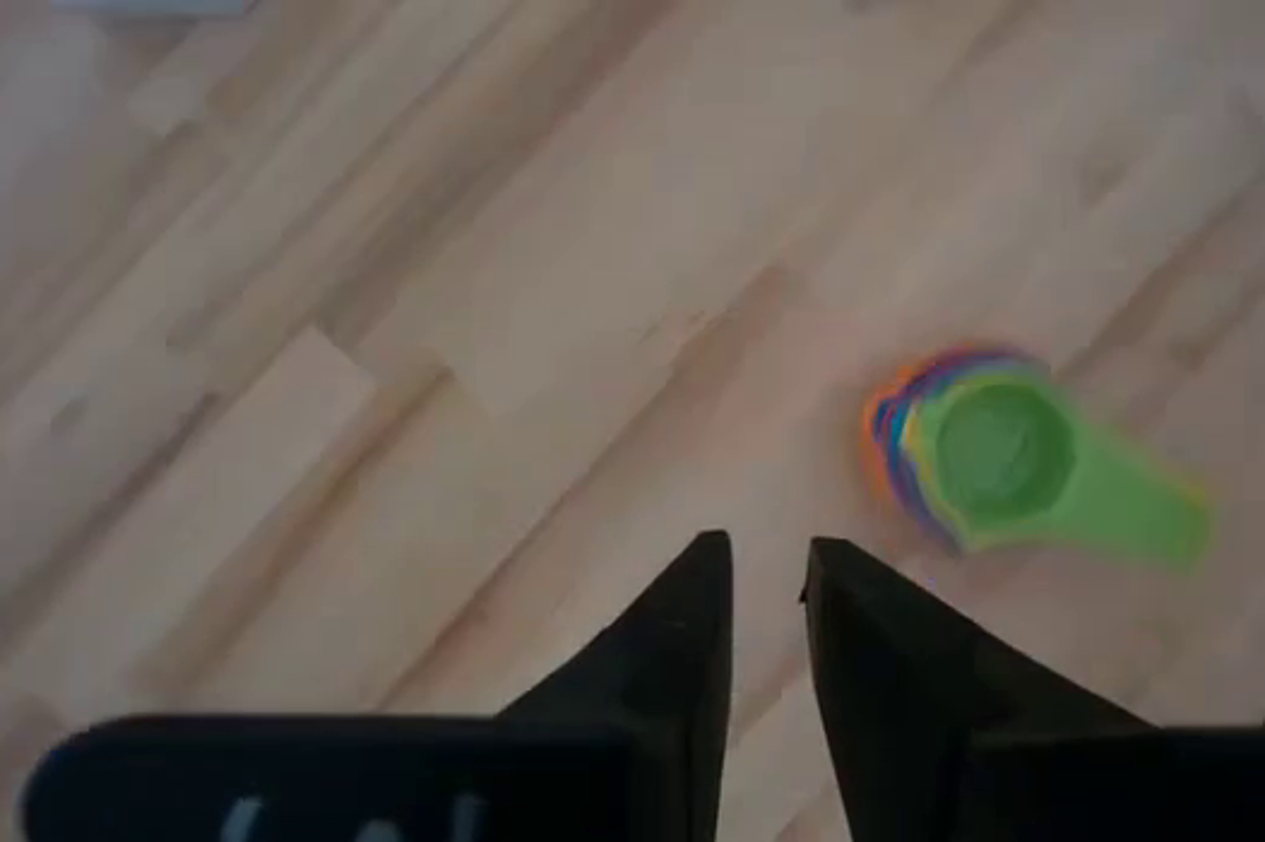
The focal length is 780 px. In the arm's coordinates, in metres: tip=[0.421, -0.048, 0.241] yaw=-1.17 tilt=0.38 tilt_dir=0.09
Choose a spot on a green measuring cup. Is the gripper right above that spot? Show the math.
Green measuring cup: at (1032, 477)
Spot straight below the gripper: (670, 487)
Error right in the picture: about 0.140 m
Error up in the picture: about 0.006 m
Picture right, in the arm's axes = (cos(yaw), sin(yaw)) = (cos(-1.17), sin(-1.17)) = (0.390, -0.921)
Picture up, in the arm's axes = (-sin(yaw), cos(yaw)) = (0.921, 0.390)
Move = error right * picture right + error up * picture up = 0.140 * (0.390, -0.921) + 0.006 * (0.921, 0.390) = (0.060, -0.127) m
Target = tip + move = (0.421, -0.048) + (0.060, -0.127) = (0.481, -0.175) m
Distance to move = sqrt(0.060^2 + (-0.127)^2) = 0.140 m
Lined up (within 0.02 m)? 0.140 >= 0.02, so no
